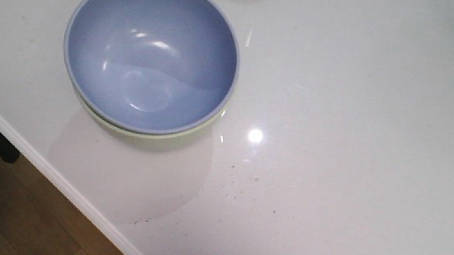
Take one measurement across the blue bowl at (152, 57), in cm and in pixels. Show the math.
Actual size ≈ 13.2 cm
Opposite edges: (66, 63), (238, 63)
Apparent size = 238 − 66 = 172 px
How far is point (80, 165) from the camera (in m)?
0.352
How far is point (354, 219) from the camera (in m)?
0.346
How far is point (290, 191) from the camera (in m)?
0.353
